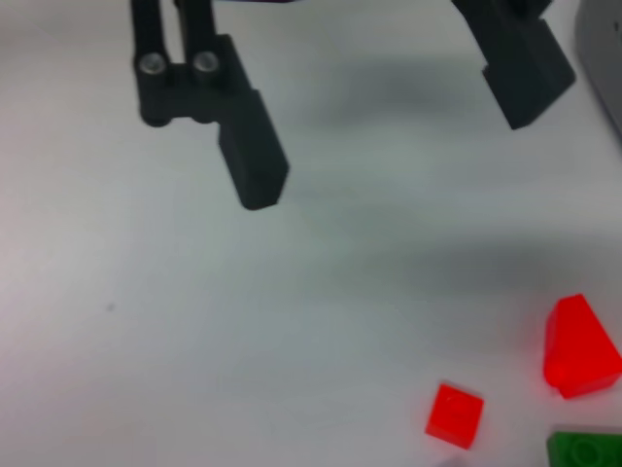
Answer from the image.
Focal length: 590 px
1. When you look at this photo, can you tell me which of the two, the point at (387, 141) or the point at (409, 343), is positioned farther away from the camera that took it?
The point at (387, 141)
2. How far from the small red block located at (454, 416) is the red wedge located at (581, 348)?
0.050 m
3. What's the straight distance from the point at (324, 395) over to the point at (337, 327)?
0.027 m
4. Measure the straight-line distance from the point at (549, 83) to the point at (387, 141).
0.134 m
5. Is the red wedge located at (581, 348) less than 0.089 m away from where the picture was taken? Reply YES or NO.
NO
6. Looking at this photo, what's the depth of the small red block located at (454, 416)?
0.195 m
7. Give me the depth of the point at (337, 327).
0.226 m
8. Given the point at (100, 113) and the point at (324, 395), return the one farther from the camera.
The point at (100, 113)
